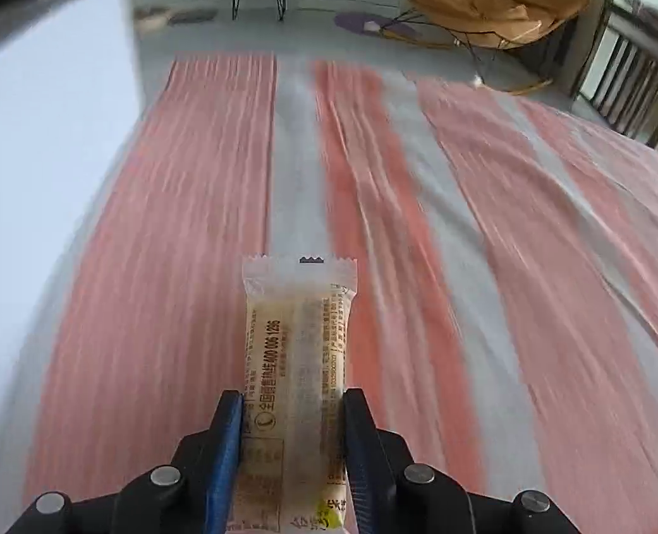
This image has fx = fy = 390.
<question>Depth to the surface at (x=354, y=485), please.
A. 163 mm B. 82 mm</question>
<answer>B. 82 mm</answer>
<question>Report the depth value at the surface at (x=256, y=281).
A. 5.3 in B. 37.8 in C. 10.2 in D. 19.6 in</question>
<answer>A. 5.3 in</answer>
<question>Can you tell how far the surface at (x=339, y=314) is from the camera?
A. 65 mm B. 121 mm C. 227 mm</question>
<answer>B. 121 mm</answer>
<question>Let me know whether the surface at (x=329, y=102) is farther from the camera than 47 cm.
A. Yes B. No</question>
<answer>B. No</answer>
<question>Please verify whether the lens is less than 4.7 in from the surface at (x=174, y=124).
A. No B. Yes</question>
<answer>A. No</answer>
